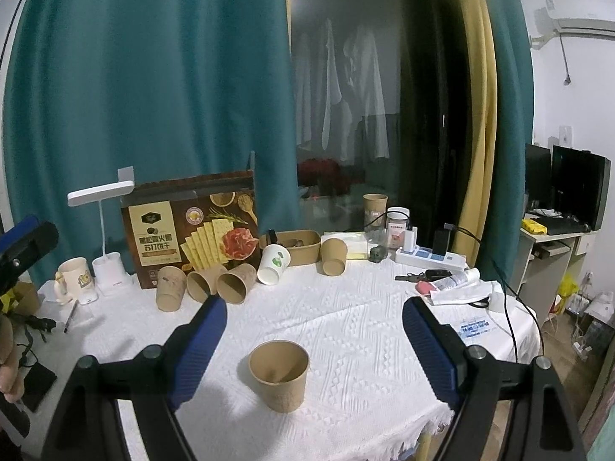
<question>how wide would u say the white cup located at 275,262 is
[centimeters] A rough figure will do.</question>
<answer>About 6 centimeters.</answer>
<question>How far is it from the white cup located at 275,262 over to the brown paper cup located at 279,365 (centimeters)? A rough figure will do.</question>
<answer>About 31 centimeters.</answer>
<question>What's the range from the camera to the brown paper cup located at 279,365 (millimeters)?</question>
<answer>About 318 millimeters.</answer>
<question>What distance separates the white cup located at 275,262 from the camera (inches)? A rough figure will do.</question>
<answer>About 24 inches.</answer>
